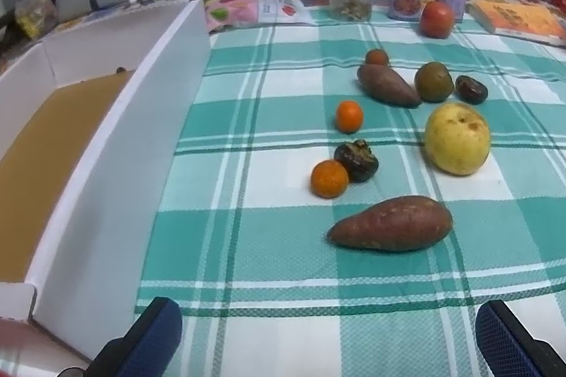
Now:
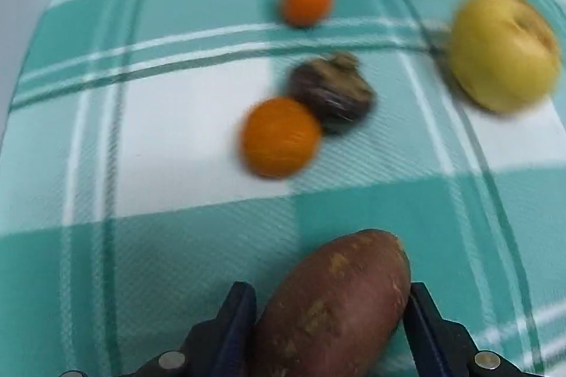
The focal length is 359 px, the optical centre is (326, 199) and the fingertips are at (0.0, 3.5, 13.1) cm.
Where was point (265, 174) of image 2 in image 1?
[321, 195]
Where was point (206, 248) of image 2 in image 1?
[288, 224]
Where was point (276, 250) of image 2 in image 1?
[323, 228]
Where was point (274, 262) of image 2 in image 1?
[321, 233]
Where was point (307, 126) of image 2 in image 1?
[342, 172]
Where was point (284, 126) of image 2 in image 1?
[331, 171]
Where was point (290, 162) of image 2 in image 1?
[333, 187]
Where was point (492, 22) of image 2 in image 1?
[441, 120]
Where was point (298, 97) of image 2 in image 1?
[338, 160]
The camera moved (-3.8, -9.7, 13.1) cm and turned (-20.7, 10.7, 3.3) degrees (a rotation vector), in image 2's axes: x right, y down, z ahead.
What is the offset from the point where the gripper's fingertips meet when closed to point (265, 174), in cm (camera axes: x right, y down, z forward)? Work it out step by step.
Same point in image 1: (321, 195)
Lens distortion: small
Without the rotation = (321, 195) rotated by (20.7, -10.7, -3.3) degrees = (245, 59)
Disparity in y = 59 − 174 = -115 px
Pixels from centre = 59 − 199 = -140 px
Depth = (focal length × move down − pixels from centre × move ahead) / disparity = (359 × (-9.7) − (-140) × 13.1) / (-115) = (-3482.3 − (-1834)) / (-115) = -1648.3 / (-115) = 14.3 cm
Right of the camera = (x − centre x) × depth / focal length = (265 − 326) × 14.3 / 359 = -2.4 cm
Down from the camera = (y − centre y) × depth / focal length = (174 − 199) × 14.3 / 359 = -1.0 cm
Offset = (right, down, depth) − fingertips = (-2.4, -1.0, 14.3) − (0.0, 3.5, 13.1) = (-2.4, -4.5, 1.2) cm
Between the fingers? no
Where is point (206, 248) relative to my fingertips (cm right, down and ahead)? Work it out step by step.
Same point in image 1: (288, 224)
Lens distortion: small
Without the rotation = (288, 224) rotated by (20.7, -10.7, -3.3) degrees = (212, 94)
Disparity in y = 94 − 248 = -154 px
Pixels from centre = 94 − 199 = -105 px
Depth = (focal length × move down − pixels from centre × move ahead) / disparity = (359 × (-9.7) − (-105) × 13.1) / (-154) = (-3482.3 − (-1375.5)) / (-154) = -2106.8 / (-154) = 13.7 cm
Right of the camera ≈ -4.8 cm
Down from the camera ≈ 1.9 cm
Offset = (right, down, depth) − fingertips = (-4.8, 1.9, 13.7) − (0.0, 3.5, 13.1) = (-4.8, -1.6, 0.6) cm
Between the fingers? maybe
